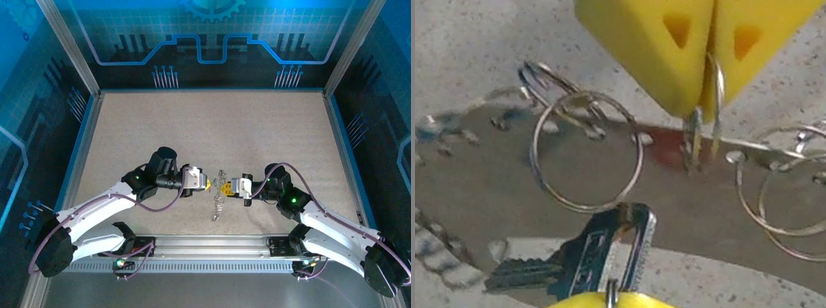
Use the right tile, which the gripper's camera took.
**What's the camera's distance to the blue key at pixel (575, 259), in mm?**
I'd say 113 millimeters.

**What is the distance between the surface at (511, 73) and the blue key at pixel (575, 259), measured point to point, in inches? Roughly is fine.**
approx 10 inches

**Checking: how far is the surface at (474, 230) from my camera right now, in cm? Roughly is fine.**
I'd estimate 14 centimeters.

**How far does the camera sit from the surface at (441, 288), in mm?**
293 millimeters from the camera.

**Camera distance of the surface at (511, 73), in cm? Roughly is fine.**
Somewhere near 36 centimeters.

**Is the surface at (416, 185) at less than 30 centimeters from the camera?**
Yes

